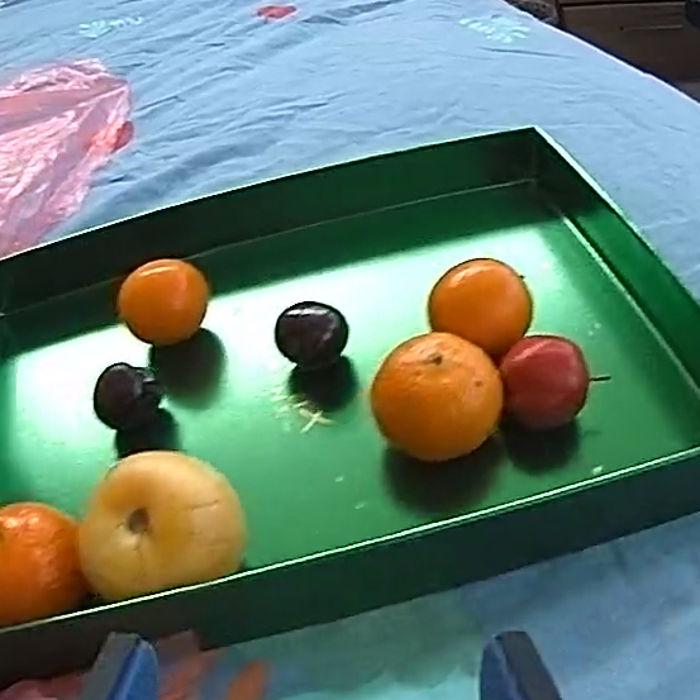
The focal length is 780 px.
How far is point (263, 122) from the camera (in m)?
0.476
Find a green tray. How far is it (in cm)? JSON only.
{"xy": [468, 562], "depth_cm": 23.2}
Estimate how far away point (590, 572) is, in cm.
23.2
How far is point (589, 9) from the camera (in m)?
1.464
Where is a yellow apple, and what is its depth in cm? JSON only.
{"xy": [161, 524], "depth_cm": 22.1}
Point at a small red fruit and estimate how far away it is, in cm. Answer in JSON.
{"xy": [544, 379], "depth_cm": 25.6}
